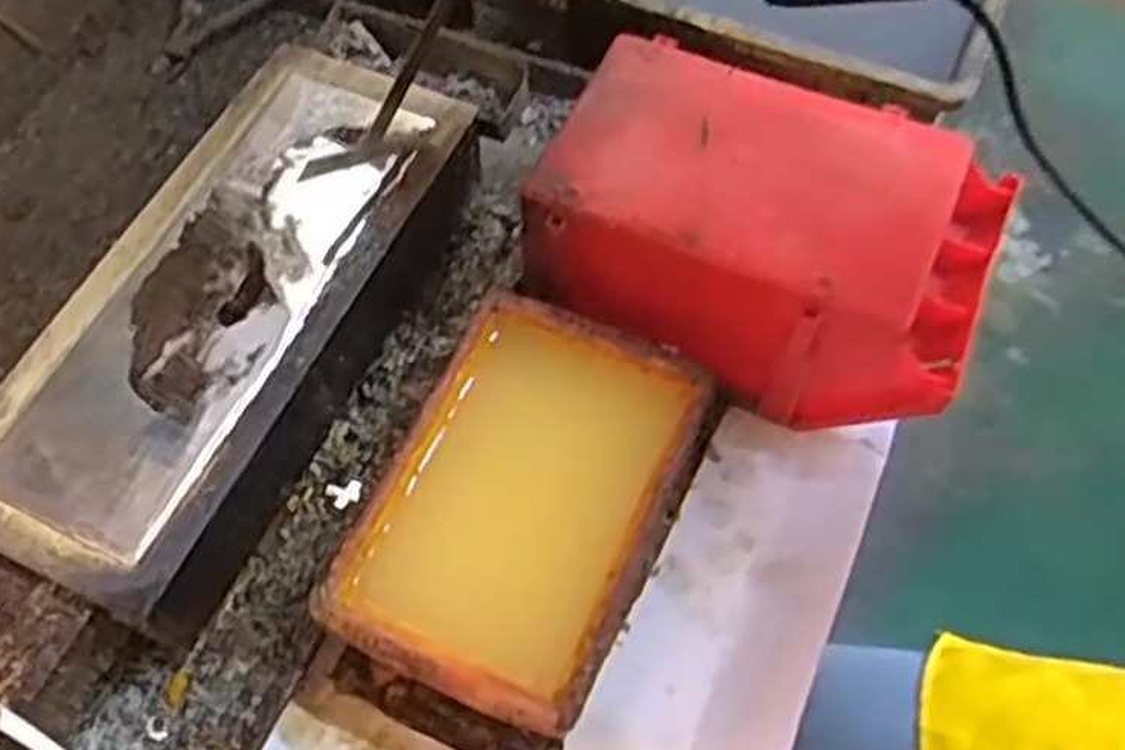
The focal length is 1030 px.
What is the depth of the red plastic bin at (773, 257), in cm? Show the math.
Opposite edges: (529, 175), (980, 313)
True size ≈ 26.3 cm
Apparent size = √((980 - 529)² + (313 - 175)²) = 472 px
Distance = focal length × true size / apparent size = 1030 × 26.3 / 472 = 57.4 cm
